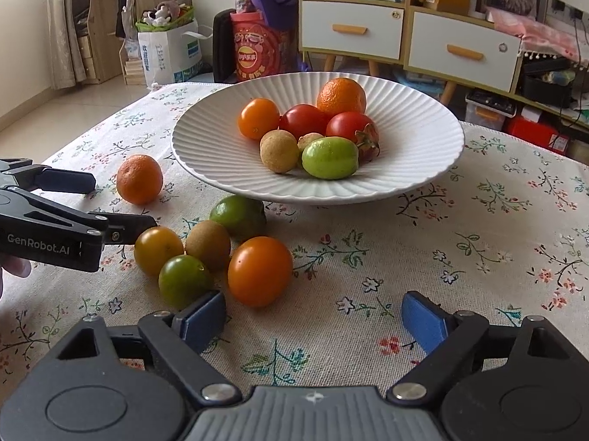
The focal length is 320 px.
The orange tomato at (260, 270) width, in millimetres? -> 29 mm
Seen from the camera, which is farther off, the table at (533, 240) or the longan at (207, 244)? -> The table
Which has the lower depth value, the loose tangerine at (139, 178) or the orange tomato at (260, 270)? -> The orange tomato
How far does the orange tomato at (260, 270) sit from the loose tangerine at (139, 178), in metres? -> 0.122 m
